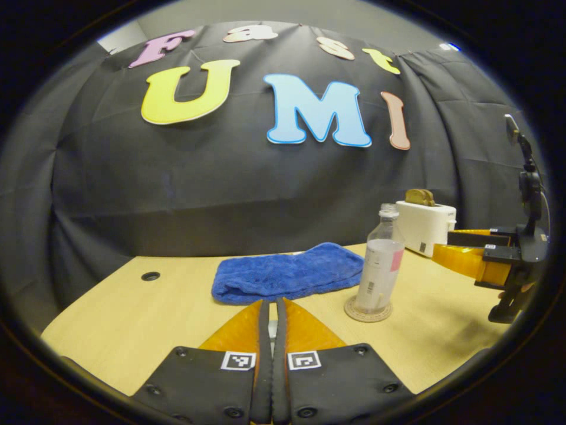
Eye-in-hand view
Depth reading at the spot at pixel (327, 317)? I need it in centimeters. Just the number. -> 28.1
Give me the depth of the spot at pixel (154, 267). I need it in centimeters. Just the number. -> 45.7
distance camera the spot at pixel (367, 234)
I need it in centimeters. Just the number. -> 67.4
